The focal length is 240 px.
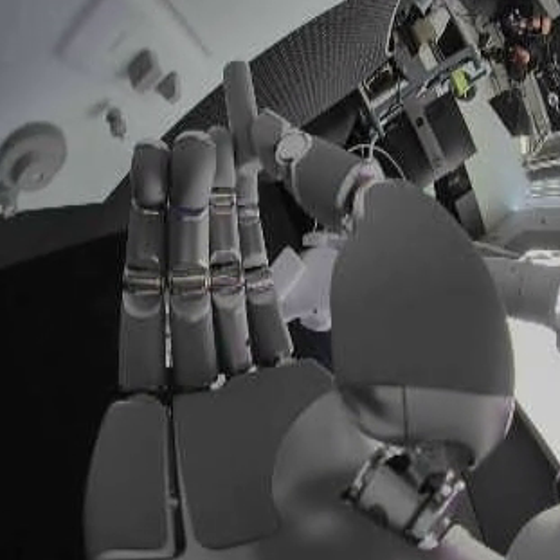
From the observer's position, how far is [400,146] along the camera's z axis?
3.460 ft

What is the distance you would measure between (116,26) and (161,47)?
4.4 centimetres

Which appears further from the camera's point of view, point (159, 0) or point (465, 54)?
point (465, 54)

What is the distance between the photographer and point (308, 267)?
28.3 cm

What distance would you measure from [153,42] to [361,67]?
460 mm

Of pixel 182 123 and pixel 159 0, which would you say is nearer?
pixel 159 0

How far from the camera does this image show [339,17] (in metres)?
0.22

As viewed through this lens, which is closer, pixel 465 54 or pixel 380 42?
pixel 380 42

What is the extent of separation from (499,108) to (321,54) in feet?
10.41

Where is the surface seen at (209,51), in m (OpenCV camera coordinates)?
(-0.067, -0.160, 0.169)

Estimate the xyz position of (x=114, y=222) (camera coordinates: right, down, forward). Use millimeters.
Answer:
(-306, -72, 381)

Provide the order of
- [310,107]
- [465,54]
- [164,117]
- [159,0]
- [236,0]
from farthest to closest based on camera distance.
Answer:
[465,54] > [310,107] > [164,117] > [236,0] > [159,0]

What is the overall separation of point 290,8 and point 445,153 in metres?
1.19

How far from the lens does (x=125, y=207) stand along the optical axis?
36.6 cm

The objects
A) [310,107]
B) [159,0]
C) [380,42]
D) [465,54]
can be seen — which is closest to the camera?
[159,0]

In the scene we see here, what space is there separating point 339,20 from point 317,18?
4.9cm

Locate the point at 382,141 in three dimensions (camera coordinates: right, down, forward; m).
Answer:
(0.529, -0.557, 1.071)

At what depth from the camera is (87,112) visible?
0.456 feet

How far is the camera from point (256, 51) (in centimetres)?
20.8

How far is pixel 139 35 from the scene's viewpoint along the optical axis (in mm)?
111

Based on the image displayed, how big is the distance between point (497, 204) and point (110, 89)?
3.94 m

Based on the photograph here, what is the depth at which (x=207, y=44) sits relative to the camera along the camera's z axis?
0.522 ft

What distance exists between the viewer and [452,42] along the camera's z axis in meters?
0.82
